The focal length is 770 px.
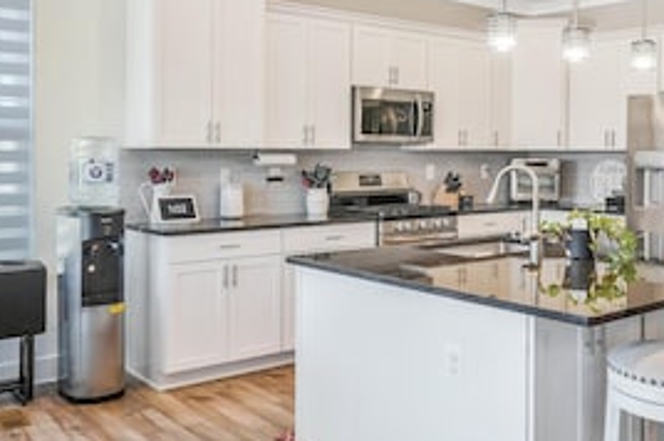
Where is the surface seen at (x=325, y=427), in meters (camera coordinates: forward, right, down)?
(3.22, -0.02, 0.83)

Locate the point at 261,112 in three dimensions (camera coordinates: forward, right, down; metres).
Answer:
(5.05, -0.45, -0.72)

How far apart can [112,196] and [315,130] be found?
1505 millimetres

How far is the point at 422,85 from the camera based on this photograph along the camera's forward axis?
5993mm

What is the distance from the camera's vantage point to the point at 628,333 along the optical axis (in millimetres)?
2676

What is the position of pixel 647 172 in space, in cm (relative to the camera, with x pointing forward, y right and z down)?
(548, 231, -36)

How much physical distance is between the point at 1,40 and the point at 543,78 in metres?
4.22

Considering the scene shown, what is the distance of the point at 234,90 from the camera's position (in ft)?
16.0

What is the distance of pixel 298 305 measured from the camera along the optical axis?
3355 millimetres

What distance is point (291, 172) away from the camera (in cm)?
559

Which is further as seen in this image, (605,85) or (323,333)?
(605,85)

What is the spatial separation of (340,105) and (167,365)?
86.3 inches

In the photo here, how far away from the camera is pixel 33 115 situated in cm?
446

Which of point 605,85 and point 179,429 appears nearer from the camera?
point 179,429

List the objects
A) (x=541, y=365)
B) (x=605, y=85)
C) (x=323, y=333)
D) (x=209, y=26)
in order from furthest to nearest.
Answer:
(x=605, y=85) → (x=209, y=26) → (x=323, y=333) → (x=541, y=365)

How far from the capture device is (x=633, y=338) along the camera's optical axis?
269cm

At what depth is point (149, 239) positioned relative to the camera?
181 inches

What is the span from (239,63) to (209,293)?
1.45 metres

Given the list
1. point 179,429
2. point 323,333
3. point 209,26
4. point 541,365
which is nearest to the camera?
point 541,365

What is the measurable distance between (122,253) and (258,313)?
932 millimetres

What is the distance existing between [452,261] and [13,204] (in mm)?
2657

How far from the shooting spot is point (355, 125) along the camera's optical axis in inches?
221

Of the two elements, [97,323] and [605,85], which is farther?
[605,85]
